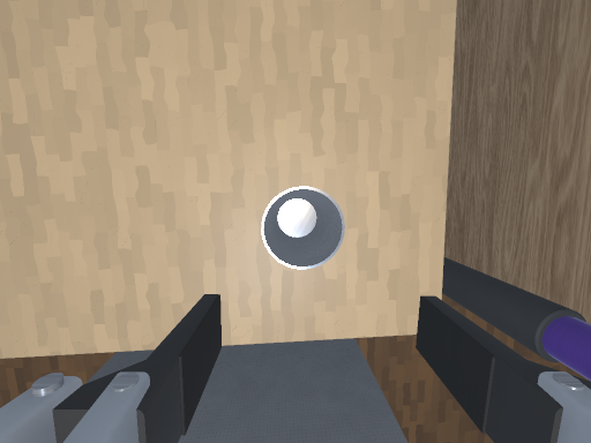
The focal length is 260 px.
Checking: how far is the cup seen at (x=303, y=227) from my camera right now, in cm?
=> 37.1
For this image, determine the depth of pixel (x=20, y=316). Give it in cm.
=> 36.7
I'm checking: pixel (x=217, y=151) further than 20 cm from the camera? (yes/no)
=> Yes
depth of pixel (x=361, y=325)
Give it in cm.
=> 40.1
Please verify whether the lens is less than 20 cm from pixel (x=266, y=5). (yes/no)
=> No
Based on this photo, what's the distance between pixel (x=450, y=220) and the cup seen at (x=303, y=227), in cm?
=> 64.7
